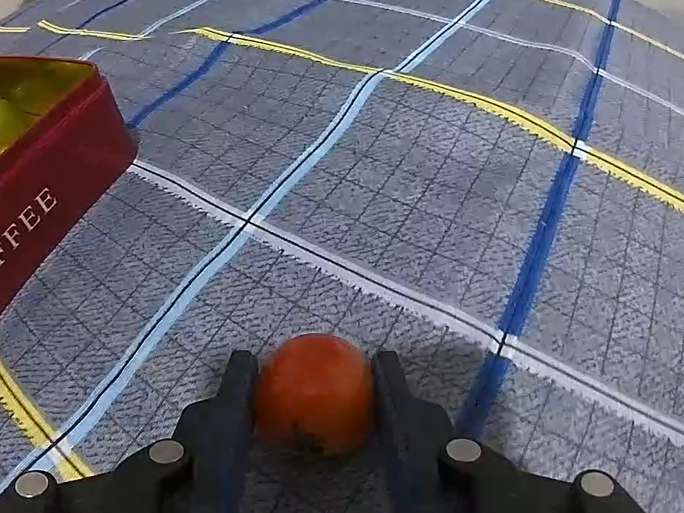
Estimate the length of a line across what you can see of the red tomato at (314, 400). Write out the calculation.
Real size ≈ 3.0 cm
Opposite edges: (310, 452), (320, 332)
Size in pixels = sqrt((320 - 310)^2 + (452 - 332)^2) = 120 px
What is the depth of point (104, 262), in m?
0.169
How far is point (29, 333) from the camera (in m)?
0.151
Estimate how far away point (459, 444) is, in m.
0.073
